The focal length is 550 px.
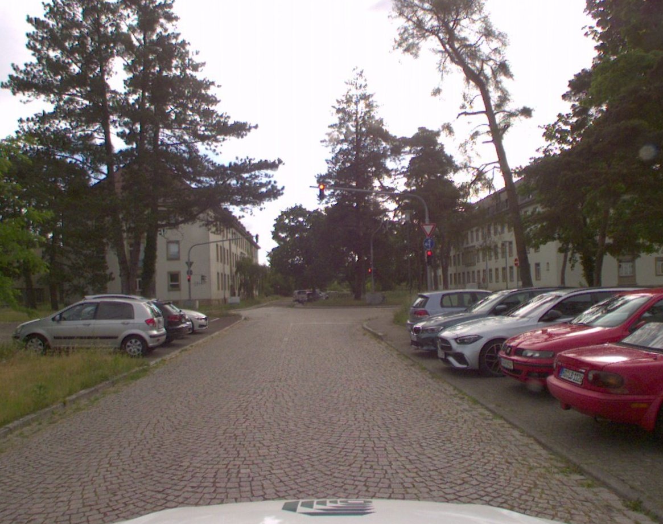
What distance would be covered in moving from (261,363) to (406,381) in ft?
12.5

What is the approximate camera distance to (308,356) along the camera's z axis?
42.1 ft

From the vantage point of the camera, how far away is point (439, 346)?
10.4m

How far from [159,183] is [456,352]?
27444mm

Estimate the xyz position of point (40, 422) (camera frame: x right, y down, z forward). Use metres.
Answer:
(-3.80, 2.08, 7.03)

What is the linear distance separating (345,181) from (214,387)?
159 ft

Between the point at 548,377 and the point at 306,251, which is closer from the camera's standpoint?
the point at 548,377

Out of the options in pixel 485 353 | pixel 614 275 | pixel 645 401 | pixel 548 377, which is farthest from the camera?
pixel 614 275

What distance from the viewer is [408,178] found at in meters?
53.5

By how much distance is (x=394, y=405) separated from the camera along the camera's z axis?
7.32 metres

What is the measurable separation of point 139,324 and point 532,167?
1171cm

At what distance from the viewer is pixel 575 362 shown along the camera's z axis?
572 cm

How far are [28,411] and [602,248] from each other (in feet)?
48.2

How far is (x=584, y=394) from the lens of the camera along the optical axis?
17.8 ft

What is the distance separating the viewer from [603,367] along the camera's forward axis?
5.35 meters

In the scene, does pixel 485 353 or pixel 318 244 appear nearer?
pixel 485 353

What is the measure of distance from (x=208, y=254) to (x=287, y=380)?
2167 inches

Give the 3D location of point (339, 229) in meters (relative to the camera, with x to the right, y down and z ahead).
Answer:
(0.76, -3.06, 55.22)

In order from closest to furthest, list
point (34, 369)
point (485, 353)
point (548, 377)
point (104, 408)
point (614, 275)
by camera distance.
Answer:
point (548, 377), point (104, 408), point (485, 353), point (34, 369), point (614, 275)

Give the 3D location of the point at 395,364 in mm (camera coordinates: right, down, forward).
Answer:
(1359, 2157, 11686)

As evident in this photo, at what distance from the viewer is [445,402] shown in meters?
7.63

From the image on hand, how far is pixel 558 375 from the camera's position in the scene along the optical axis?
20.1ft

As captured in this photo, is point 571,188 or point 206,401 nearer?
point 206,401
